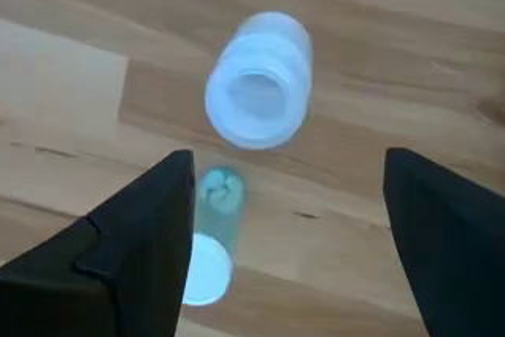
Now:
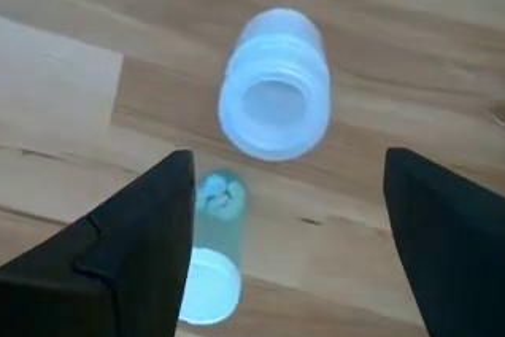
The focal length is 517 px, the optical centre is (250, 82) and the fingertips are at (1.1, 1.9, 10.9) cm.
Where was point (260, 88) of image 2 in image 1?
[243, 82]
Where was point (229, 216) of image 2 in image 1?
[228, 210]
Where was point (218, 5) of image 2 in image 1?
[218, 11]
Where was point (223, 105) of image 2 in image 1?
[209, 99]
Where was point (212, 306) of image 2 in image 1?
[206, 288]
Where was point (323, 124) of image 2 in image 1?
[301, 115]
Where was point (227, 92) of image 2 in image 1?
[213, 87]
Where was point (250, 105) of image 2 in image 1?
[234, 99]
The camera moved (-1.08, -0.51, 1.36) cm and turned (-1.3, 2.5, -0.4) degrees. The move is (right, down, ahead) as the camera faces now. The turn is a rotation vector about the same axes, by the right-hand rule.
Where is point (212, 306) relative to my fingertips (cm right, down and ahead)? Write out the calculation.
In image 1: (206, 288)
Lens distortion: small
Corrected for the turn = (206, 288) rotated by (1.3, -2.5, 0.4) degrees = (182, 275)
Disparity in y = 275 - 306 = -31 px
Pixels from centre = 275 - 82 = 193 px
Depth = (focal length · move down - pixels from centre · move ahead) / disparity = (517 · (-0.51) - 193 · 1.36) / (-31) = (-263.67 - 262.48) / (-31) = -526.15 / (-31) = 17.0 cm
Right of the camera = (x - centre x) · depth / focal length = (212 - 250) · 17.0 / 517 = -1.2 cm
Down from the camera = (y - centre y) · depth / focal length = (306 - 82) · 17.0 / 517 = 7.4 cm
From the fingertips = (right, down, depth) - fingertips = (-1.2, 7.4, 17.0) - (1.1, 1.9, 10.9) = (-2.3, 5.5, 6.1) cm
Between the fingers? no
